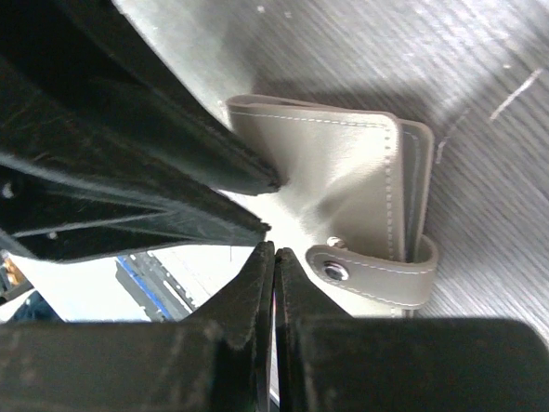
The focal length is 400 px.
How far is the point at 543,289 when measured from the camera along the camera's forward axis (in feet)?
0.41

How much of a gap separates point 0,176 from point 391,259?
0.389ft

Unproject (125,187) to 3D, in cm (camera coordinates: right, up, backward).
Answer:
(-3.9, 0.5, -10.7)

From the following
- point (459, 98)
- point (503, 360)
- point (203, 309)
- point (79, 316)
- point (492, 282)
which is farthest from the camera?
point (79, 316)

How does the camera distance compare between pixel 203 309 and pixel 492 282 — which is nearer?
pixel 203 309

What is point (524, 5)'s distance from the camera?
92 mm

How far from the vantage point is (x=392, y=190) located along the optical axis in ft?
0.39

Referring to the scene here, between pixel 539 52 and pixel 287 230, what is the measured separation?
0.336 ft

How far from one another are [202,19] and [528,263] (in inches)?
5.70

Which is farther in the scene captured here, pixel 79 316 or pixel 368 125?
pixel 79 316

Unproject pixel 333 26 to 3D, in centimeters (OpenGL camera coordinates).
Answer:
(1.8, 5.6, -12.5)

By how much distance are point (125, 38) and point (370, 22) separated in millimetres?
70

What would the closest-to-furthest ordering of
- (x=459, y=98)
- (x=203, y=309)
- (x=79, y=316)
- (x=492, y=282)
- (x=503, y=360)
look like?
(x=503, y=360) < (x=203, y=309) < (x=459, y=98) < (x=492, y=282) < (x=79, y=316)

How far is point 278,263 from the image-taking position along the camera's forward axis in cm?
12.5

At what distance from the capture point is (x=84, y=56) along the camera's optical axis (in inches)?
4.30

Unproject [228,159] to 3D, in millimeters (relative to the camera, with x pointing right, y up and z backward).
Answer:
(-15, 16, -138)

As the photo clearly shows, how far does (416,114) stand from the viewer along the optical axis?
0.401 feet

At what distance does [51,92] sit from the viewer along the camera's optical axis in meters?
0.12

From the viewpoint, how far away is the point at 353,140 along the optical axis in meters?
0.12

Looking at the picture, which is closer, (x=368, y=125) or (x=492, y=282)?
(x=368, y=125)

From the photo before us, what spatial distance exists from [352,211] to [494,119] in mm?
49

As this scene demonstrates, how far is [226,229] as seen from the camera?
137mm

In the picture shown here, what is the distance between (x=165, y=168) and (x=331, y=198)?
0.06 meters
